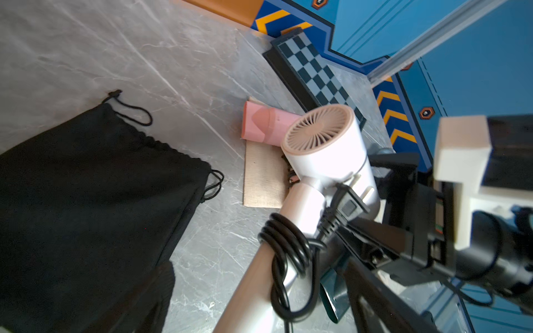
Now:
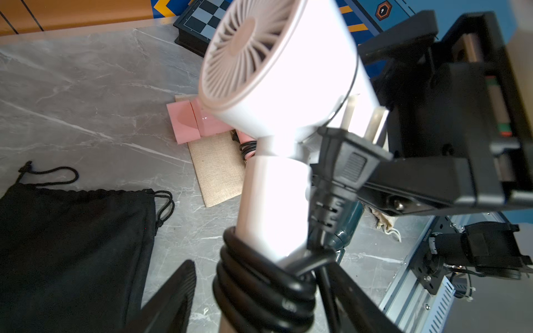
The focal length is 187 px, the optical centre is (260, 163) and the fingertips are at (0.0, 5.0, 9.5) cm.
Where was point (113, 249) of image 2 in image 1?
[160, 203]
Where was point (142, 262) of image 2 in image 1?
[180, 228]
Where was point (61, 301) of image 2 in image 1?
[100, 231]
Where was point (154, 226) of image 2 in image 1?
[199, 200]
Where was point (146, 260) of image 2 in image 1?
[183, 228]
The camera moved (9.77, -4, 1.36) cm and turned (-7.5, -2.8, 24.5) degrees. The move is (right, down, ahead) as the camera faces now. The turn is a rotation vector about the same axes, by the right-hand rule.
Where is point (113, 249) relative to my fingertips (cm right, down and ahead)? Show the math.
In image 1: (160, 203)
Lens distortion: small
Without the rotation = (160, 203) rotated by (7.5, 2.8, -24.5) degrees = (193, 212)
Disparity in x = 193 - 113 = 80 px
Pixels from centre = 193 - 260 = -67 px
Depth = (focal length · move right - pixels from centre · move ahead) / disparity = (187 · 9.77 - (-67) · 1.36) / 80 = (1826.99 - (-91.12)) / 80 = 1918.11 / 80 = 24.0 cm
Right of the camera ≈ -18.9 cm
Down from the camera ≈ 10.3 cm
From the fingertips = (right, down, depth) - fingertips = (-18.9, 10.3, 24.0) - (0.0, 5.0, 9.5) = (-18.9, 5.3, 14.5) cm
Would closing now pinch that exact spot? no
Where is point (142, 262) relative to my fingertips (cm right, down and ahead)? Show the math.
In image 1: (180, 228)
Lens distortion: small
Without the rotation = (180, 228) rotated by (7.5, 2.8, -24.5) degrees = (221, 225)
Disparity in x = 221 - 142 = 79 px
Pixels from centre = 221 - 260 = -39 px
Depth = (focal length · move right - pixels from centre · move ahead) / disparity = (187 · 9.77 - (-39) · 1.36) / 79 = (1826.99 - (-53.04)) / 79 = 1880.03 / 79 = 23.8 cm
Right of the camera ≈ -15.0 cm
Down from the camera ≈ 11.8 cm
From the fingertips = (right, down, depth) - fingertips = (-15.0, 11.8, 23.8) - (0.0, 5.0, 9.5) = (-15.0, 6.8, 14.3) cm
Would closing now pinch that exact spot? no
